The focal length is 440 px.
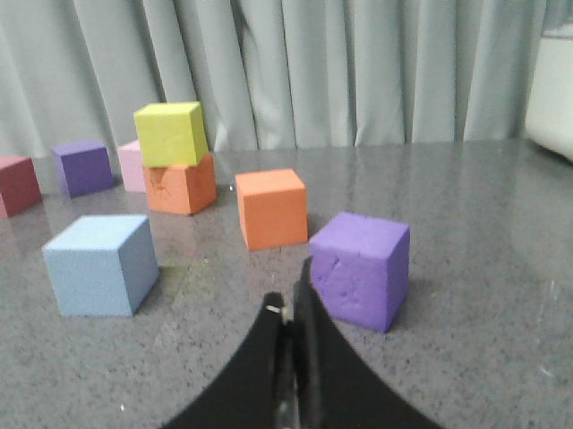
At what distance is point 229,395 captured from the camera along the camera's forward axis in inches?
2.75

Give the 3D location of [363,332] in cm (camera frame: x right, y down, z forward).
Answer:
(5.7, 9.1, 31.5)

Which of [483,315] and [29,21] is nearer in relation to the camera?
[483,315]

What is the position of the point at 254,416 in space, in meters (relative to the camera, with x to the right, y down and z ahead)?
(-0.004, 0.031, 0.064)

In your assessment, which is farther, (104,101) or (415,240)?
(104,101)

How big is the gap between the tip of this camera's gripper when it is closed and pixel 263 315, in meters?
0.021

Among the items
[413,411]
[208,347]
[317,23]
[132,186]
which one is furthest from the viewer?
[317,23]

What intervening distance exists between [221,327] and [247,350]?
0.841ft

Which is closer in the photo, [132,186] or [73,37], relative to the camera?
[132,186]

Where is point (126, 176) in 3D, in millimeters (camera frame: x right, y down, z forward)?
(-216, -38, 610)

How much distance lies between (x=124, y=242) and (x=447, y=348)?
24.3cm

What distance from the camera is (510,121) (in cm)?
75.6

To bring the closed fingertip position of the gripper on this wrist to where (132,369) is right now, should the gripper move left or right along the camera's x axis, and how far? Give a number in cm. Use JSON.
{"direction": "left", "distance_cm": 10.3}

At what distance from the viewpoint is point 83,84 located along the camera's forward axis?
0.770 m

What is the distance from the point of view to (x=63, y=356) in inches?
12.21

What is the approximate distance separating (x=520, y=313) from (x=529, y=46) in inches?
21.89

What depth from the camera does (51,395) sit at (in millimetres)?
276

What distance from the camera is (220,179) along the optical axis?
651 mm

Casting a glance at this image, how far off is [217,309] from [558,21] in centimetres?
69.3

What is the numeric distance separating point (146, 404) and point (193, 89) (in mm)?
602

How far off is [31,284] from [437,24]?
0.659m

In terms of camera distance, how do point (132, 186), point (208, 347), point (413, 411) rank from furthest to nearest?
point (132, 186) → point (208, 347) → point (413, 411)

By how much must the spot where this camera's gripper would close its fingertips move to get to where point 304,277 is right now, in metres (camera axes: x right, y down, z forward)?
(0.003, -0.012, 0.006)

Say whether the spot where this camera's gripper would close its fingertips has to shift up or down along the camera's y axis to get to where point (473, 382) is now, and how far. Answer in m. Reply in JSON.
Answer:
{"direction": "down", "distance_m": 0.075}

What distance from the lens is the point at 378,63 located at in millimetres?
725

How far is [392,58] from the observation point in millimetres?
723

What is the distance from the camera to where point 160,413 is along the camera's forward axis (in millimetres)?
259
